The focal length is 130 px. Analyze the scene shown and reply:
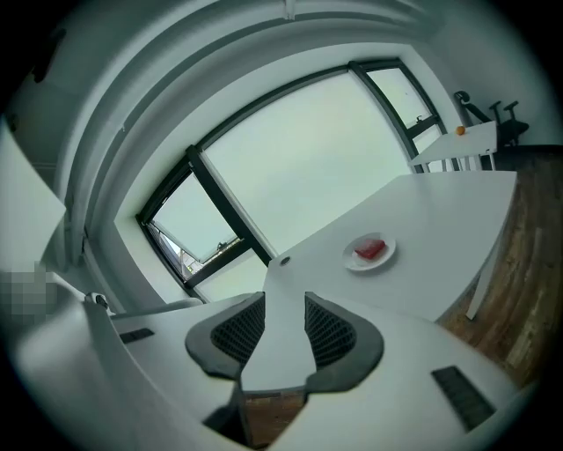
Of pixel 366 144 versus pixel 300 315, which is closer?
pixel 300 315

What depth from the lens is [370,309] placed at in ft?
0.59

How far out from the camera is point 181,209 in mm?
1008

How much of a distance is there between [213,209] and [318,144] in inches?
37.99

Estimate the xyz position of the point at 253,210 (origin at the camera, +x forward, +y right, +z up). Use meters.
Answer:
(0.958, -0.217, 0.104)

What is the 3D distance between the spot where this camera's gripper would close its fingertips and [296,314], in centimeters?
22.9

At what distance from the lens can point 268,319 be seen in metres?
0.31

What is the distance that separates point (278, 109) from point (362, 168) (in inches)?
30.58

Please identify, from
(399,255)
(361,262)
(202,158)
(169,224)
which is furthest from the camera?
(169,224)

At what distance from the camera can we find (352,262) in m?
0.31

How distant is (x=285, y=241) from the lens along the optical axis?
101.1cm

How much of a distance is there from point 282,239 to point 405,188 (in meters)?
0.81

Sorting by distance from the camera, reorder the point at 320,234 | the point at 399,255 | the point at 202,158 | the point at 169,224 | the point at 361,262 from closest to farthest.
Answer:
the point at 399,255
the point at 361,262
the point at 320,234
the point at 202,158
the point at 169,224

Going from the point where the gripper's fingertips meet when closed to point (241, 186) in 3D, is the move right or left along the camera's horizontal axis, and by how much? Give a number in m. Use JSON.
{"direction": "left", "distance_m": 0.296}

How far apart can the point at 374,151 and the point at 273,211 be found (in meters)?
0.95

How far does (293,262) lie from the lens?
0.53 meters

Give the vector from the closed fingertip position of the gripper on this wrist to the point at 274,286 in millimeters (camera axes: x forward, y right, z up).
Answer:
(334, -22, -163)

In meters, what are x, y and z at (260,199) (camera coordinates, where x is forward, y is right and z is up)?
(0.940, -0.162, 0.185)

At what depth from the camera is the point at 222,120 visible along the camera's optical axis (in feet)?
2.45

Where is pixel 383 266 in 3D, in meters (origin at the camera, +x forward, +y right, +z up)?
(0.237, 0.215, -0.088)

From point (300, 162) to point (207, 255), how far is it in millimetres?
1240

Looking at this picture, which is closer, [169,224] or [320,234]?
[320,234]

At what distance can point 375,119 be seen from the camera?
79.6 centimetres

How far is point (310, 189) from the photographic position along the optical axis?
92.8cm

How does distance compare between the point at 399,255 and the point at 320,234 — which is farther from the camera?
the point at 320,234

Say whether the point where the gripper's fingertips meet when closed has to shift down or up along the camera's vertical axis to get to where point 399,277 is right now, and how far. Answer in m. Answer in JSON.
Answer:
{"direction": "down", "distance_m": 0.044}

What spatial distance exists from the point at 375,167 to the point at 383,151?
17.8 centimetres
